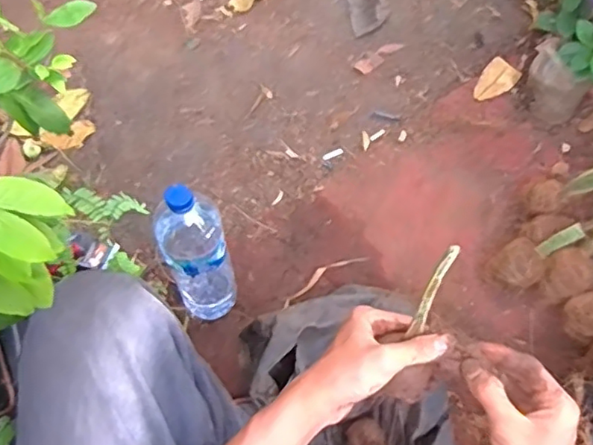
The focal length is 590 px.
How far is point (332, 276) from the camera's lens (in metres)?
0.935

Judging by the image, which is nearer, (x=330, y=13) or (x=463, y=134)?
(x=463, y=134)

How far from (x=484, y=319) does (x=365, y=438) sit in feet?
0.853

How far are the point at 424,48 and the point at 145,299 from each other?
861 millimetres

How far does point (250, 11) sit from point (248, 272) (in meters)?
0.583

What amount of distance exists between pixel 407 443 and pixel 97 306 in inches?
19.27

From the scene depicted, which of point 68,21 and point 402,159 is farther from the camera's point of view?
point 402,159

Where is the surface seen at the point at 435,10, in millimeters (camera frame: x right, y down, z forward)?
(282, -429, 1182)

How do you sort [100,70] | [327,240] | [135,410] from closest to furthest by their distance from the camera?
[135,410], [327,240], [100,70]

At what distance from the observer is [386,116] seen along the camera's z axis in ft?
3.528

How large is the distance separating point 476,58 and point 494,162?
0.247 meters

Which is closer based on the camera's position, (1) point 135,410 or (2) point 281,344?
(1) point 135,410

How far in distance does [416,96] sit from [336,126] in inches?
6.44

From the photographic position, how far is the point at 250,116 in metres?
1.085

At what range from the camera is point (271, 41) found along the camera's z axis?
3.835 feet

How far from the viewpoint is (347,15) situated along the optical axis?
3.858 feet

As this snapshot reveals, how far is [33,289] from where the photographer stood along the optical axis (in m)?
0.415

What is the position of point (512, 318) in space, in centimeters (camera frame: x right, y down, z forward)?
(32.7, 14.5, 88.2)

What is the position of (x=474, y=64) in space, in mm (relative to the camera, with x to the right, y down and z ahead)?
(338, -301, 1114)

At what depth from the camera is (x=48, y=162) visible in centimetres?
103.9

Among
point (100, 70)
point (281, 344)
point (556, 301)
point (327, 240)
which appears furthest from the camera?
point (100, 70)

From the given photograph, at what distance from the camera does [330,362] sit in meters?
0.486

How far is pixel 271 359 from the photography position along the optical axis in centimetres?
73.7
